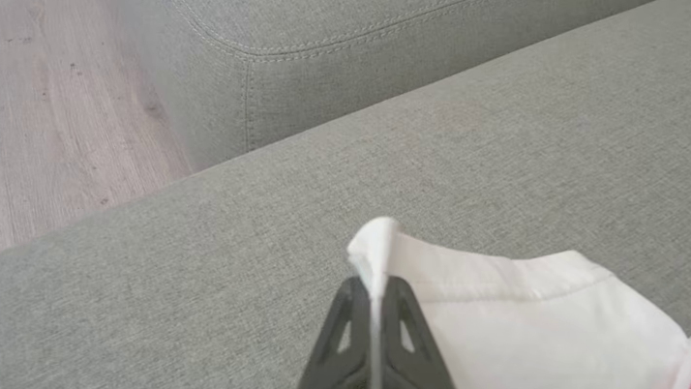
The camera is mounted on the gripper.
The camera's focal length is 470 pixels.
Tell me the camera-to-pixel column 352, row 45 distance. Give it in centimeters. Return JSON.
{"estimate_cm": 37.5}

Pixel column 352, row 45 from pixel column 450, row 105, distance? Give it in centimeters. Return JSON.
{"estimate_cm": 13.2}

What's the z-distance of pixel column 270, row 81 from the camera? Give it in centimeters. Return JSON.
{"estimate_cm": 37.1}

